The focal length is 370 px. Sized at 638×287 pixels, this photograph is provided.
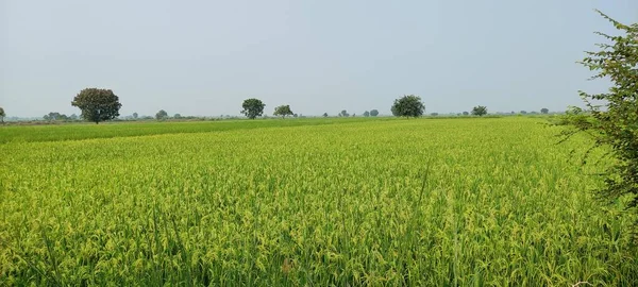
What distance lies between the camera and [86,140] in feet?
91.6

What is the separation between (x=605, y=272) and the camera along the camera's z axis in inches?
144

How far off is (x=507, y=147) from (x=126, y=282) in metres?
16.7

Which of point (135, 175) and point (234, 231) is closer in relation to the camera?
point (234, 231)

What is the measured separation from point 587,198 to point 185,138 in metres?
27.1

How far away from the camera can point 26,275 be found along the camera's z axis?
4.00 meters

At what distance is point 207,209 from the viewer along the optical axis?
5914mm

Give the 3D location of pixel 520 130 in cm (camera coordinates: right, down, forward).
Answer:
(1751, -115, 3241)

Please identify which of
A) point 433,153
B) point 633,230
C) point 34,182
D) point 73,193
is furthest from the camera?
point 433,153

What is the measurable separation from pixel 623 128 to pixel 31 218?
743 centimetres

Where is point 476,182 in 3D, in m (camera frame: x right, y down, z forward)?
(3.39, 0.83, 8.00)

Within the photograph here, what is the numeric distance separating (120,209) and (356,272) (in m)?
4.52

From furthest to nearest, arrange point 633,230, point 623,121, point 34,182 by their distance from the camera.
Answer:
1. point 34,182
2. point 633,230
3. point 623,121

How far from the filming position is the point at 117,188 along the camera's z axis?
313 inches

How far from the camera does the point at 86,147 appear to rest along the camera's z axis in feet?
69.9

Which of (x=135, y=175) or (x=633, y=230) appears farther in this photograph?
(x=135, y=175)

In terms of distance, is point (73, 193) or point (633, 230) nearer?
point (633, 230)

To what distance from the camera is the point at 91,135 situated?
3491 centimetres

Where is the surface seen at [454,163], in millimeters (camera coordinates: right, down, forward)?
(4234, 614, 11648)

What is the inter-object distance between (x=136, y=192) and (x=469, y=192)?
252 inches

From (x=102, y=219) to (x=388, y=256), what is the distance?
4218 mm

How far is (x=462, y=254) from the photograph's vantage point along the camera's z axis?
382cm

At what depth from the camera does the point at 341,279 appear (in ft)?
12.5
